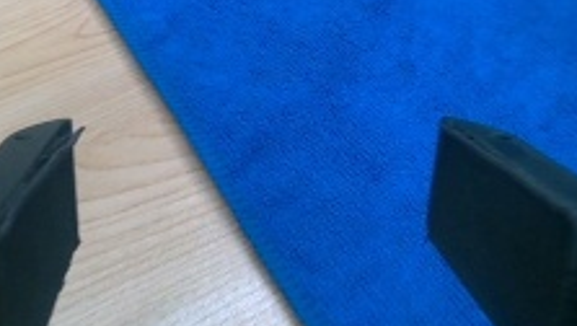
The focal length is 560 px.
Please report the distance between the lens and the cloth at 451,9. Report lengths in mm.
231
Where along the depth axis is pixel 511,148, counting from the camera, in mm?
96
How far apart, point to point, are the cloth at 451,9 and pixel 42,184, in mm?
194
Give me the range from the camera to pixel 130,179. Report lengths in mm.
170
